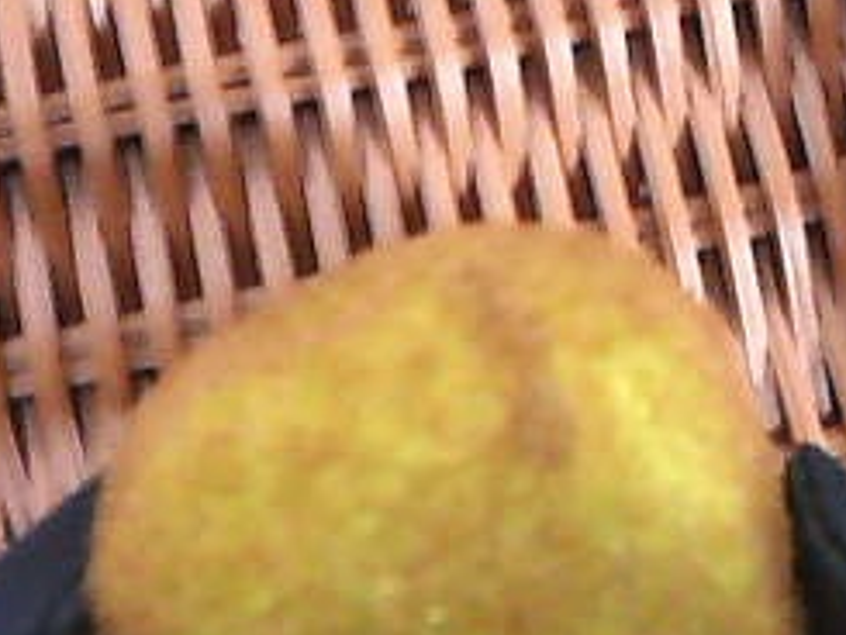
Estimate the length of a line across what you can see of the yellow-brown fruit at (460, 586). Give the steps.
Physical size ≈ 4.5 cm
Edges: (88, 586), (795, 586)
Size in pixels = 795 - 88 = 707 px
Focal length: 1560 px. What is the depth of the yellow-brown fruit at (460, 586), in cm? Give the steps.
Distance from the camera = focal length * physical size / size in pixels = 1560 * 4.5 / 707 = 9.9 cm
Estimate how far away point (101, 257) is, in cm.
14.5
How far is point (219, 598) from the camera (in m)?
0.097
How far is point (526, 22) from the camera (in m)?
0.149
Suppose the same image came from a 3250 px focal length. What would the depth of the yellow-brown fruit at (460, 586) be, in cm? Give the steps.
Distance from the camera = focal length * physical size / size in pixels = 3250 * 4.5 / 707 = 20.7 cm
